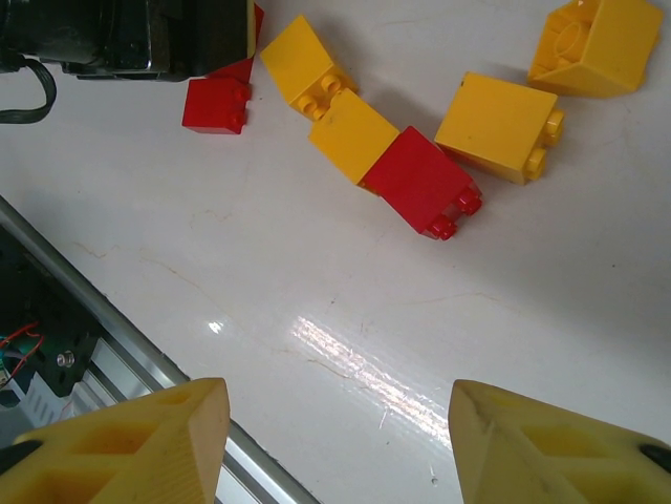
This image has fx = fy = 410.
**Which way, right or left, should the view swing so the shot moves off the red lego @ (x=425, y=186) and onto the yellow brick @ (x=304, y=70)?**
left

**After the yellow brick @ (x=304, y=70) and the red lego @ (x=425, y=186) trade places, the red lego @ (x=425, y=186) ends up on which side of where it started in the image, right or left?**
left

